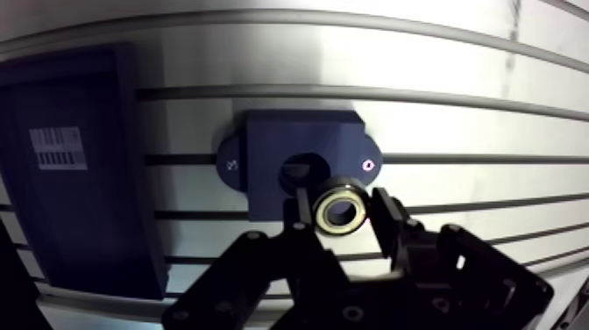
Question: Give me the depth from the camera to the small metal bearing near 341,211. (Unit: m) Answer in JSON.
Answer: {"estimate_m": 0.182}

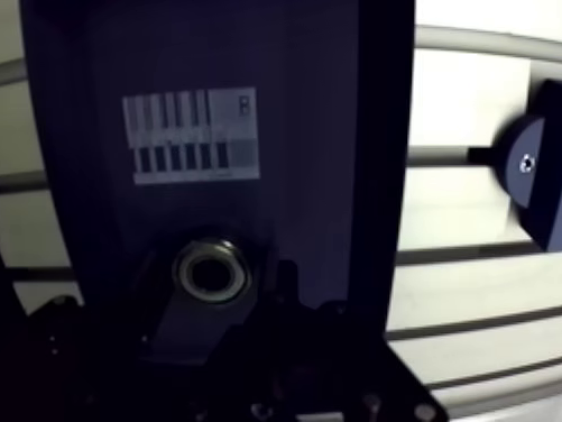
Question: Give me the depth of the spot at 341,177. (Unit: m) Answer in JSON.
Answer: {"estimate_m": 0.167}

